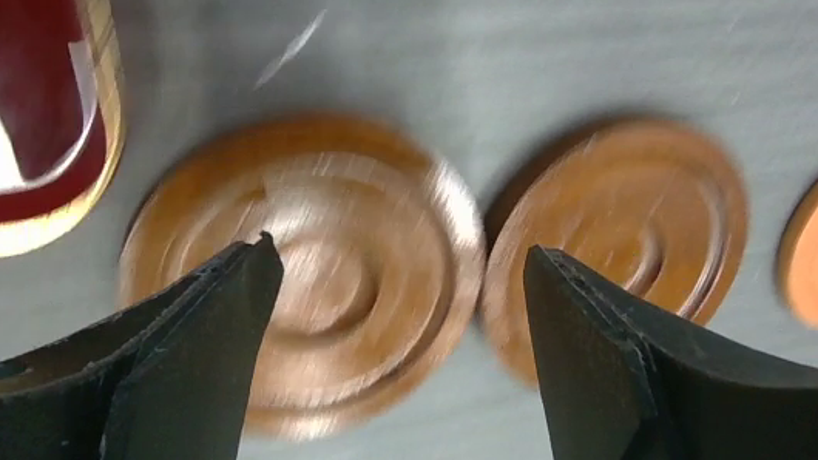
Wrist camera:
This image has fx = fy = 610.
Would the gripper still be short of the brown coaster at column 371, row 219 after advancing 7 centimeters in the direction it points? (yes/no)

No

